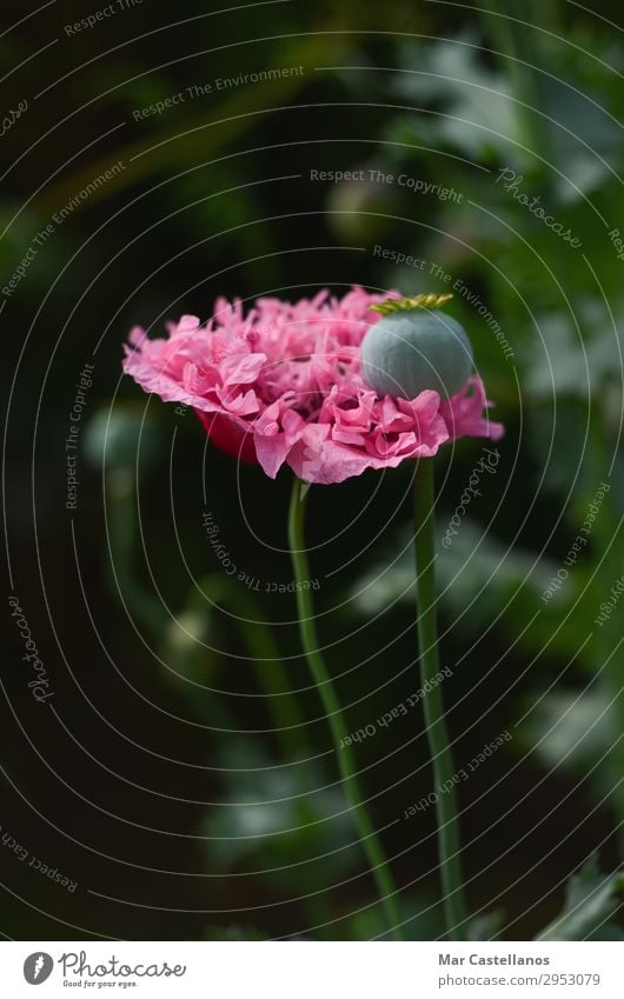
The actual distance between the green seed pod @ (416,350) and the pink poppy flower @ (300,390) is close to 1.5 inches.
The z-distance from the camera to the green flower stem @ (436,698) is 22.0 inches.
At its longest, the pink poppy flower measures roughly 4.4 inches.
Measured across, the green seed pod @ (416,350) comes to 1.2 inches.
